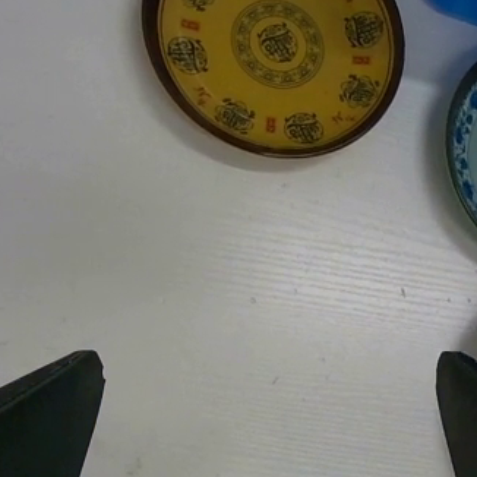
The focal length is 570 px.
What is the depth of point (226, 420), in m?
0.30
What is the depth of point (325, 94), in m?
0.33
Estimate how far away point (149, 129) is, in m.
0.31
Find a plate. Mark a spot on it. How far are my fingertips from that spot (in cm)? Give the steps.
Where the fingertips would meet: pixel (276, 363), depth ≈ 14.9 cm
Plate: pixel (274, 37), depth ≈ 32.9 cm
Forward = object depth - fingertip depth = 32.9 - 14.9 = 18.0 cm
Right of the fingertips ≈ -0.8 cm
Down from the fingertips ≈ -16.9 cm
Distance = √(forward² + right² + down²) = √(18.0² + (-0.8)² + (-16.9)²) = 24.7 cm
